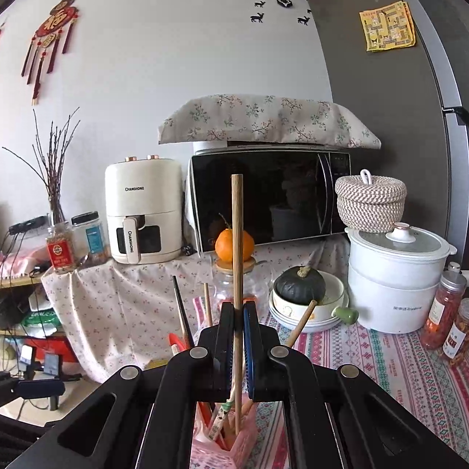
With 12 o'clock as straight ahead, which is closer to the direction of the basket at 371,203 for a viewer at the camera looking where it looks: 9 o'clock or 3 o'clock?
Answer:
3 o'clock
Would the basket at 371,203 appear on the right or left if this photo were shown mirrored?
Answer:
left
